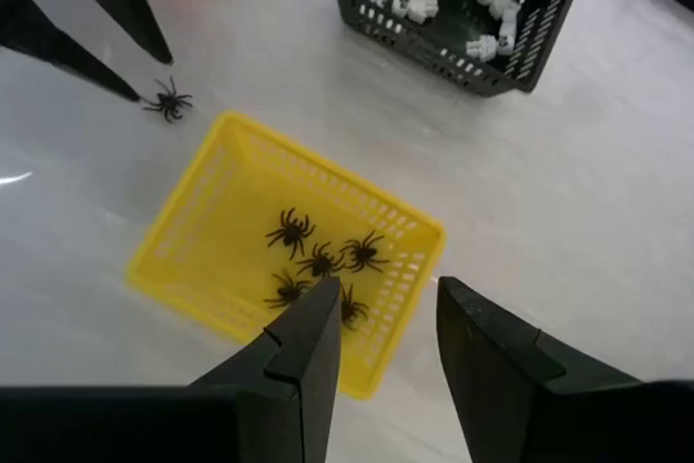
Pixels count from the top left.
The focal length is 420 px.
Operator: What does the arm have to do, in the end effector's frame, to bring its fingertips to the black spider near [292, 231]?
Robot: 56mm left, 47mm down and 178mm forward.
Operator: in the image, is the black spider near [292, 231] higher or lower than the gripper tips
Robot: Higher.
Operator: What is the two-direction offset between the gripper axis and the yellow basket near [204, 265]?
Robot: 114mm left and 65mm down.
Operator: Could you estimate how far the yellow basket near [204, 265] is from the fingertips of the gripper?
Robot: Approximately 207mm.
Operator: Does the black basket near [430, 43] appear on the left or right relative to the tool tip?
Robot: Right.
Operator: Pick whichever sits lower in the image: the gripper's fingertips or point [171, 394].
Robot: Point [171, 394].
